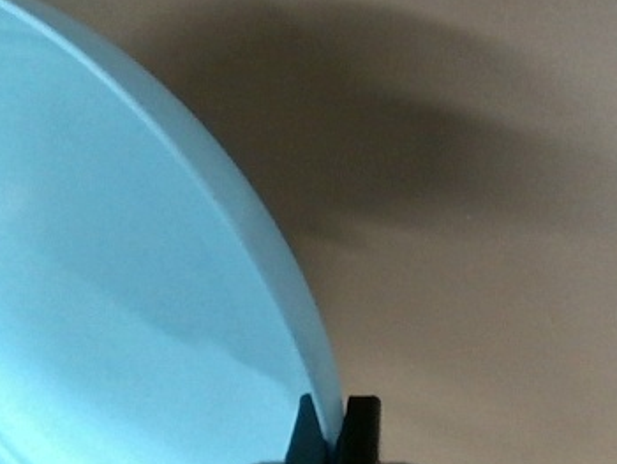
Estimate how far from the lens the spot at pixel <7, 237> is. [centimeters]

about 20.8 centimetres

am i right that the blue plate at <50, 283> is further from camera than the spot at pixel <101, 64>
Answer yes or no.

yes

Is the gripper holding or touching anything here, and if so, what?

The rim of a light blue dish

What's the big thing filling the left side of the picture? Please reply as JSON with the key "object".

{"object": "light blue round dish"}

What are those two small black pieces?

The gripper's fingers

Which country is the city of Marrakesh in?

Morocco

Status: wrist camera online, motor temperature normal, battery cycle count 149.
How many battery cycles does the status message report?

The status message reports 149 battery cycles.

